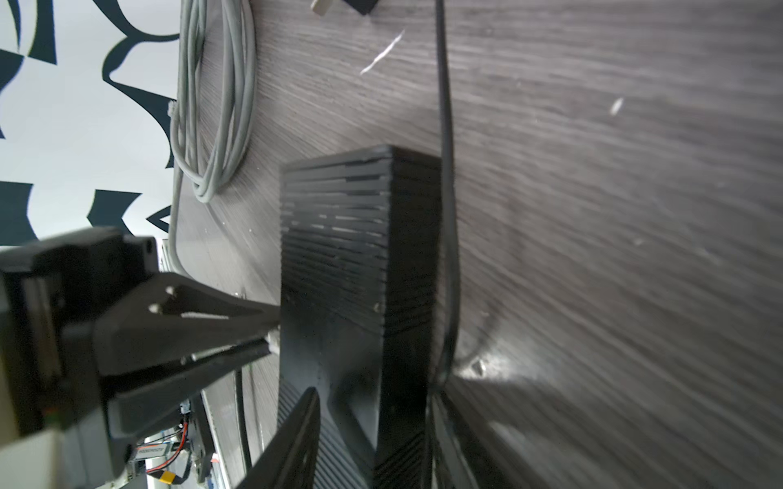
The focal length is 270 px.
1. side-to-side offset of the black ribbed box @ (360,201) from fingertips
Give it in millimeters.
3 mm to the left
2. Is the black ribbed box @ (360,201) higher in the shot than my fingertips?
Yes
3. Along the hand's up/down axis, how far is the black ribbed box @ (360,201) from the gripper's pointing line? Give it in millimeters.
62 mm up
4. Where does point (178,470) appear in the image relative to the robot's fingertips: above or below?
Below
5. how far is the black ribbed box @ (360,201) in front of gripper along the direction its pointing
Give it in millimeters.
Approx. 17 mm
